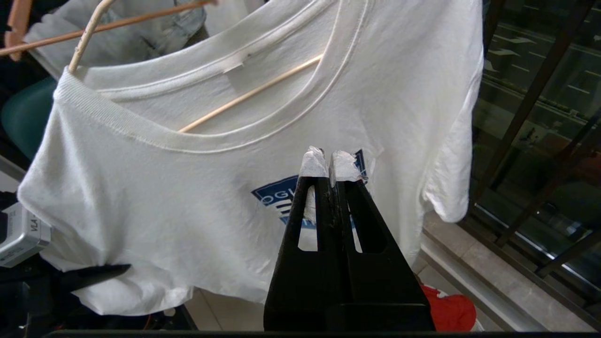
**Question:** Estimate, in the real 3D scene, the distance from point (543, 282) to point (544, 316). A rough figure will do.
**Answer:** Roughly 9 cm in a straight line.

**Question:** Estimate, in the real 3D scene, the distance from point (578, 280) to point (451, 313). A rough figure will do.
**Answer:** Roughly 36 cm in a straight line.

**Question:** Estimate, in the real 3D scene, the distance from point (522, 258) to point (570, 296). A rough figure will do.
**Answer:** Roughly 13 cm in a straight line.

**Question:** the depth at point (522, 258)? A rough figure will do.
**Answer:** Roughly 90 cm from the viewpoint.

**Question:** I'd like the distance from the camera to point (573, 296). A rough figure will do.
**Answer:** Approximately 81 cm.

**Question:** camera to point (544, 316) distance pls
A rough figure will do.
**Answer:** It's 83 cm away.

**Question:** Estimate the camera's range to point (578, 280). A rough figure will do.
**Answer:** It's roughly 81 cm from the lens.

